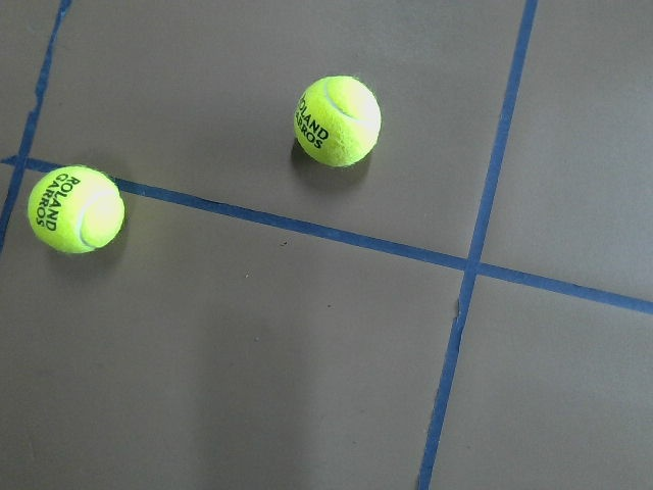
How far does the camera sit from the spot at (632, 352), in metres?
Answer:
0.390 metres.
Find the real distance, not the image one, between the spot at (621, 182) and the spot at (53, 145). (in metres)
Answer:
0.491 metres.
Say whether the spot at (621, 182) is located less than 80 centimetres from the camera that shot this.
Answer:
Yes.
